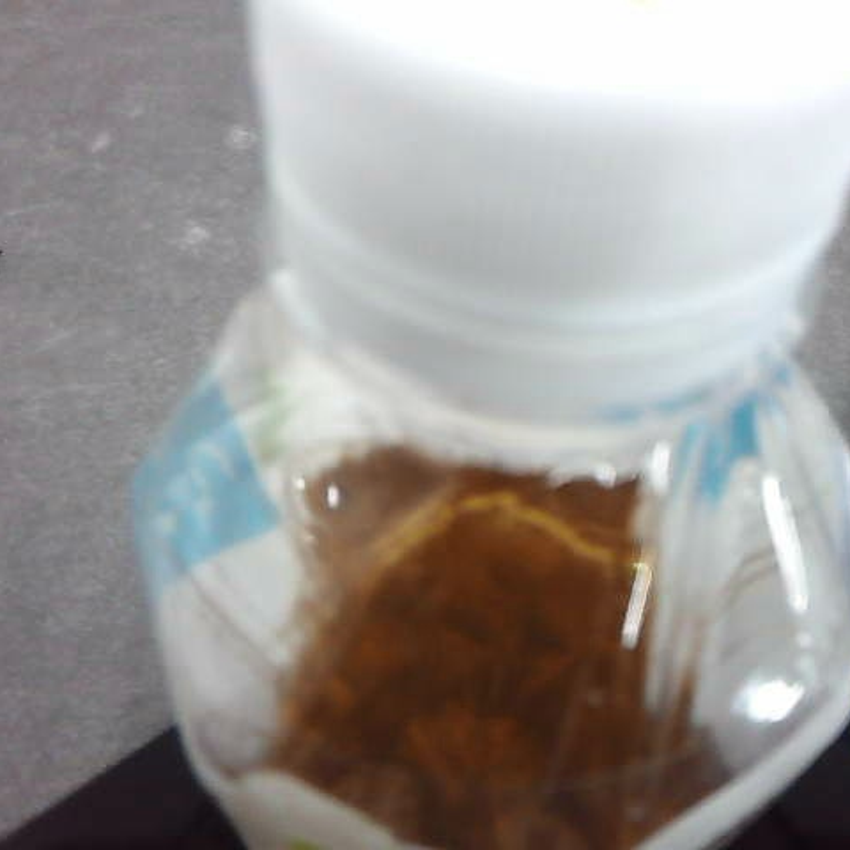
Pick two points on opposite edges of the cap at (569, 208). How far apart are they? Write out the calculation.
True span ≈ 26.0 cm
Edges: (277, 208), (842, 208)
Span in pixels = 842 - 277 = 565 px
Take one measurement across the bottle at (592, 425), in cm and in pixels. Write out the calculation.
True span ≈ 23.8 cm
Edges: (170, 425), (833, 425)
Span in pixels = 833 - 170 = 663 px
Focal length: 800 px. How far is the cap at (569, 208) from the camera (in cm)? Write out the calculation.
Depth = focal length × true span / span in pixels = 800 × 26.0 / 565 = 36.8 cm
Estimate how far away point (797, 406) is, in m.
0.30
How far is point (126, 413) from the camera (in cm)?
29.3
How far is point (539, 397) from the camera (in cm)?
31.2
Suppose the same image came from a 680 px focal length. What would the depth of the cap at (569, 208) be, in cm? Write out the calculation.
Depth = focal length × true span / span in pixels = 680 × 26.0 / 565 = 31.3 cm
